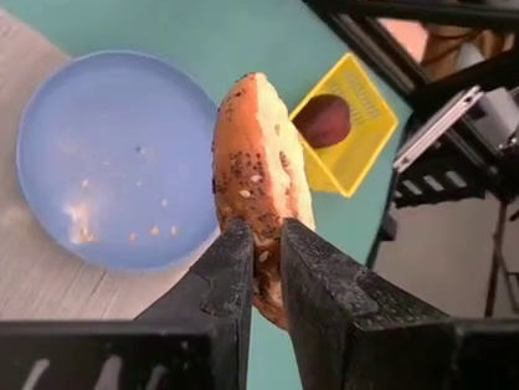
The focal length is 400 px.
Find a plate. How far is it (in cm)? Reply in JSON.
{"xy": [119, 160], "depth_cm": 37.1}
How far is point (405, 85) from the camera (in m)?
0.622
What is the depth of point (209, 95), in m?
0.410
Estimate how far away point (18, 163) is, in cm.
30.6
